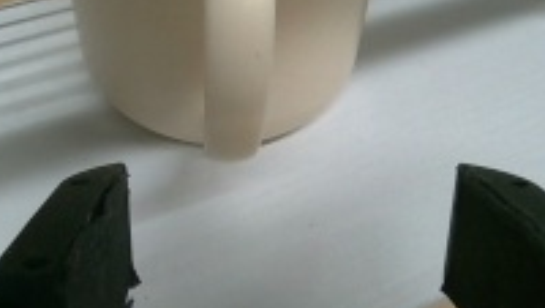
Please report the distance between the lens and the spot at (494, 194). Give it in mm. Estimated at 90 millimeters.
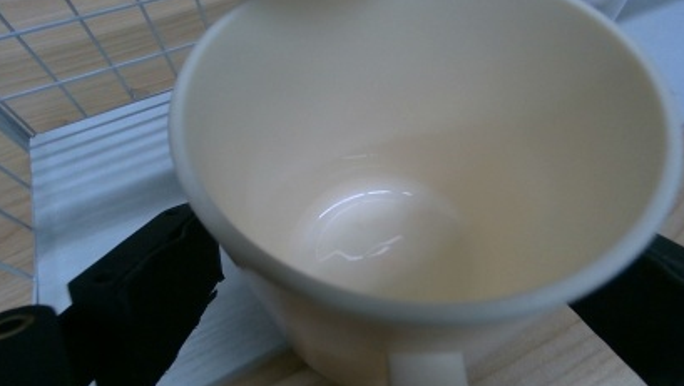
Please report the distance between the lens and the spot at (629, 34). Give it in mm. Estimated at 207 millimeters.
